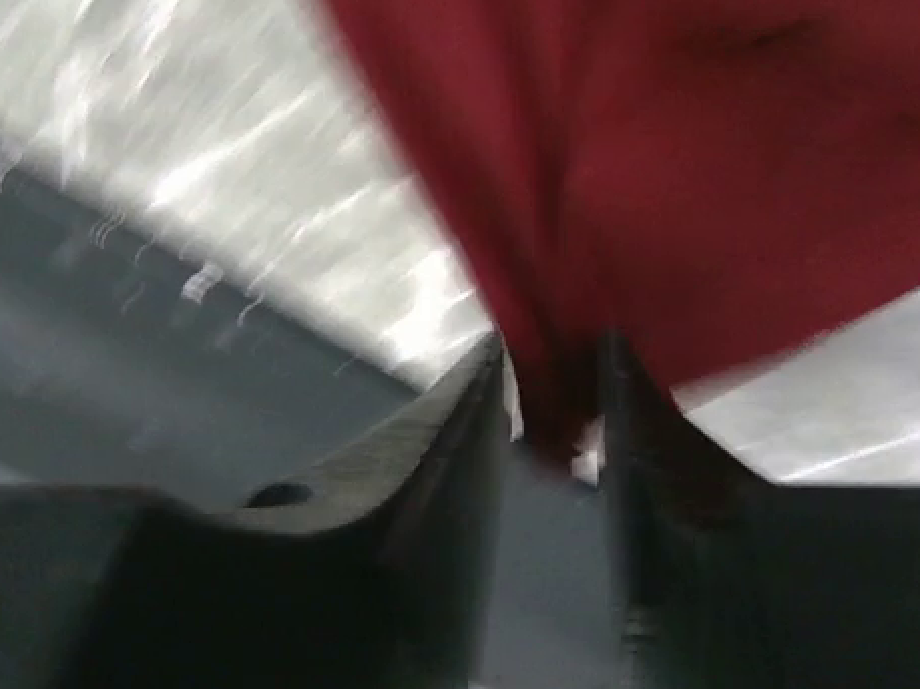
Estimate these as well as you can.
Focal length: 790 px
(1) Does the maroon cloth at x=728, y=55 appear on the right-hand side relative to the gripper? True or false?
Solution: True
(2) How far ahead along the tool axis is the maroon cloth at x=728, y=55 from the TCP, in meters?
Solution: Approximately 0.048m
